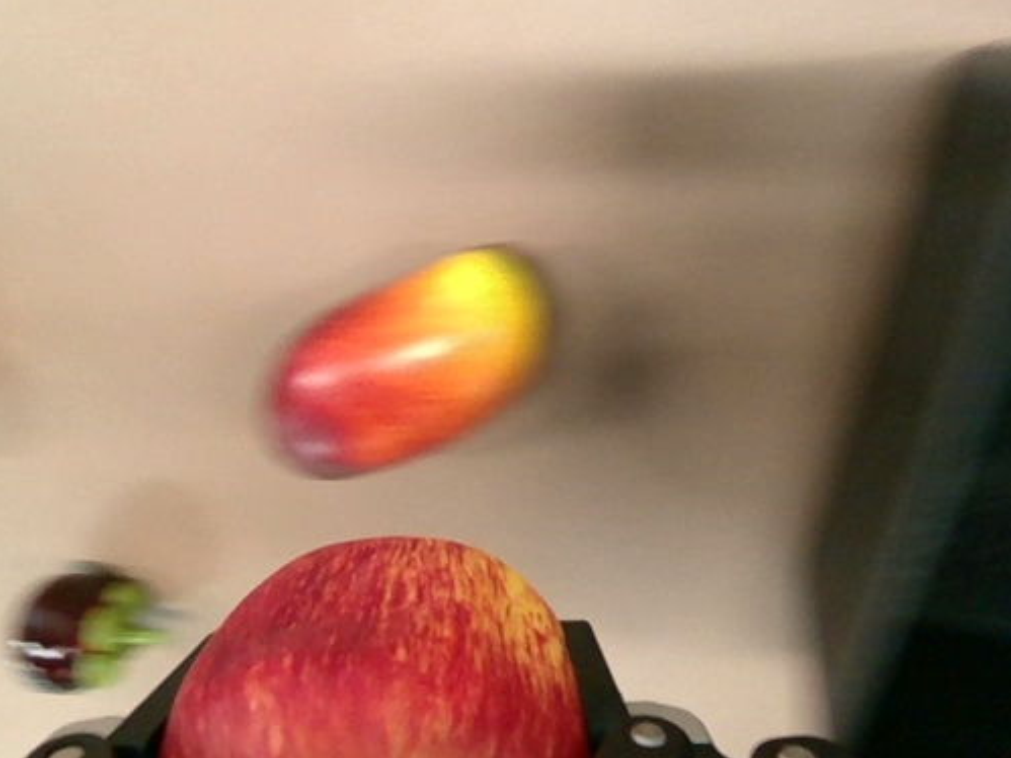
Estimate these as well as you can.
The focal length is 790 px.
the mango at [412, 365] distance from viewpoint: 27 centimeters
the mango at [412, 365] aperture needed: 6 centimeters
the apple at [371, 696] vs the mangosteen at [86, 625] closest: the apple
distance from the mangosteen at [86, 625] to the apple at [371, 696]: 36 centimeters
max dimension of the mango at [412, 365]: 12 centimeters
